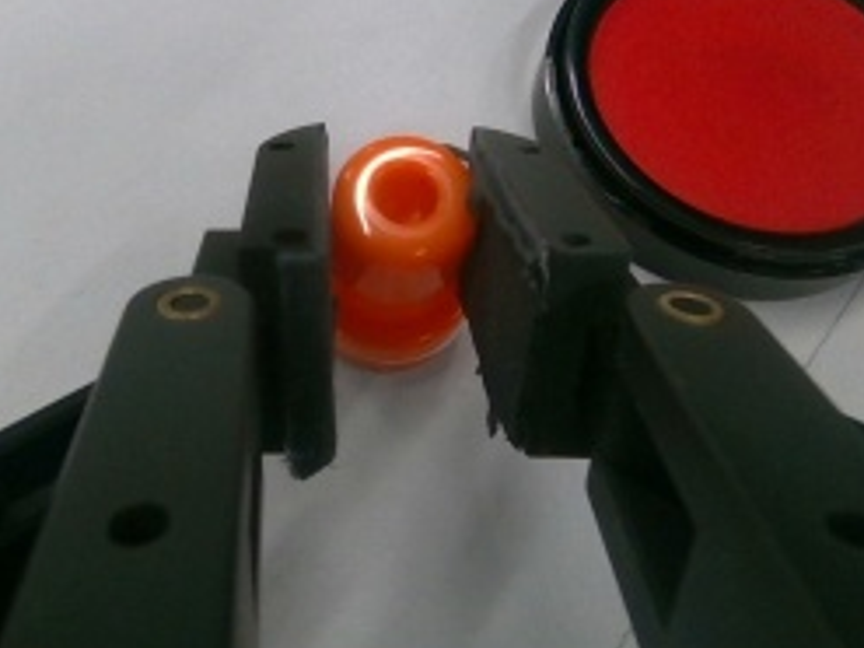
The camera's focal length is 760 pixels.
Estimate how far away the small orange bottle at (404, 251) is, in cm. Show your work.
Physical span ≈ 3.4 cm
Edge pixels: (404, 138), (404, 366)
Apparent span = 366 - 138 = 228 px
Distance = focal length × physical span / apparent span = 760 × 3.4 / 228 = 11.3 cm
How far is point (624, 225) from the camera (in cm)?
11.9
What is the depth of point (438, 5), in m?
0.147
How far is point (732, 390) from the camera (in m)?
0.064
